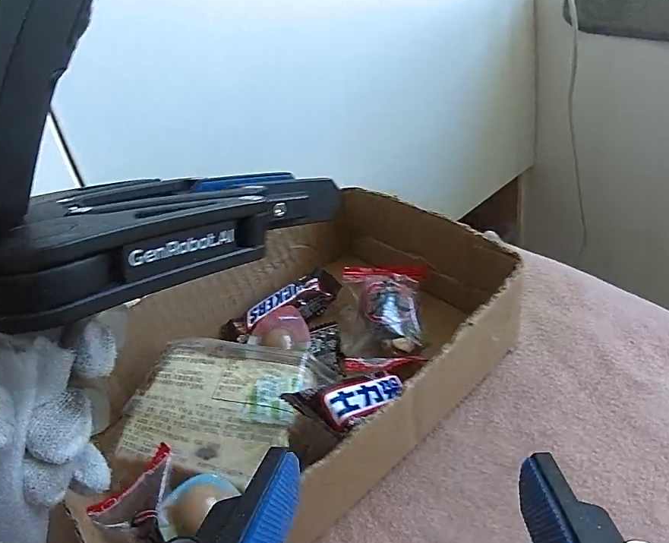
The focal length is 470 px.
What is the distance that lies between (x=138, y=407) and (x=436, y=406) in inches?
6.32

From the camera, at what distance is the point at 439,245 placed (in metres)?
0.289

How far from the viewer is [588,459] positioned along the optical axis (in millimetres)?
194

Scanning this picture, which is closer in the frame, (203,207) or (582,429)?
(203,207)

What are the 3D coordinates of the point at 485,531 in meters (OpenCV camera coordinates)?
(0.067, 0.117, 0.181)

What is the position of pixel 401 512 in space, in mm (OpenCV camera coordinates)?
(30, 114, 199)

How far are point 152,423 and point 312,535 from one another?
10.2 cm

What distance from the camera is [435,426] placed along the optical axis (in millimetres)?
230

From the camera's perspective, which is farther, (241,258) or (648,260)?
(648,260)

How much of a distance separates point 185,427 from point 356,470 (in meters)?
0.091

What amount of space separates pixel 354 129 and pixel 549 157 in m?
0.385

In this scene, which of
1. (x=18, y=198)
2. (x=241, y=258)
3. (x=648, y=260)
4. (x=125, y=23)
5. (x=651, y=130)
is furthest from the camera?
(x=648, y=260)

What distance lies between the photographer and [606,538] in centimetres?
6.3

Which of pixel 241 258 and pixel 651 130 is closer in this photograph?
pixel 241 258

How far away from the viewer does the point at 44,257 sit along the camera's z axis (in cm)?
8.9

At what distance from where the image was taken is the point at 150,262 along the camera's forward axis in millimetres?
109

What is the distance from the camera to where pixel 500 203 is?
2.509 ft

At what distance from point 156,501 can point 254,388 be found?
2.87 inches

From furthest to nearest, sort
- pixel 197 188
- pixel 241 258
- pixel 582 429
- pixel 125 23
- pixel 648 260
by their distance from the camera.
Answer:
pixel 648 260
pixel 125 23
pixel 582 429
pixel 197 188
pixel 241 258

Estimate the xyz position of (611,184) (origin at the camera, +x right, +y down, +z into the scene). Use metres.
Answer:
(0.397, -0.141, 0.594)

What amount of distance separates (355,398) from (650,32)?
0.588m

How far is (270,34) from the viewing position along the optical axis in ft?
1.130

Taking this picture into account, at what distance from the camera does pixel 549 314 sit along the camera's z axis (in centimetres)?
27.8
